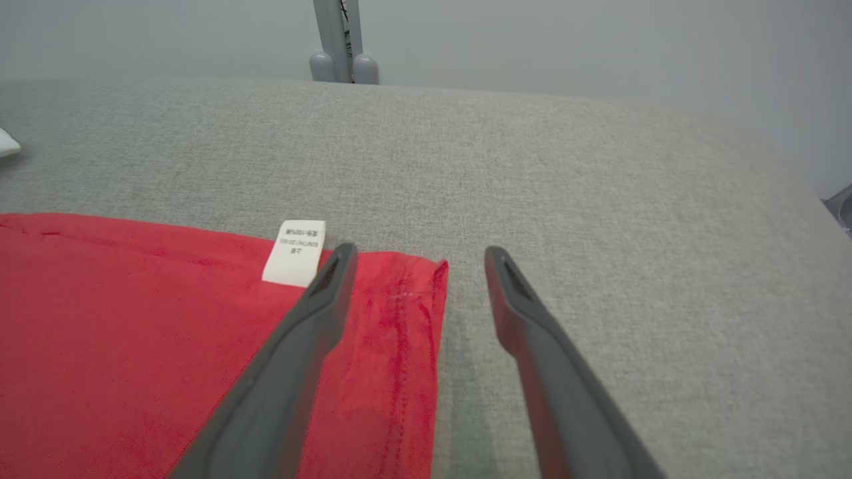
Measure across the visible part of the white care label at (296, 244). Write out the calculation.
Physical size ≈ 3.2 cm
Opposite edges: (286, 284), (303, 219)
Apparent size = √((303 - 286)² + (284 - 219)²) = 67 px
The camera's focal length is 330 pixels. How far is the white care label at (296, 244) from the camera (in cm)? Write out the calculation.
Depth = focal length × physical size / apparent size = 330 × 3.2 / 67 = 15.8 cm
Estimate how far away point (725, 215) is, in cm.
19.7
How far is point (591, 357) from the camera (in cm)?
14.1
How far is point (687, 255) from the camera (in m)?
0.177
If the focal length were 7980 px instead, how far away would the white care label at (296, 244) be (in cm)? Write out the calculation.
Depth = focal length × physical size / apparent size = 7980 × 3.2 / 67 = 381.1 cm
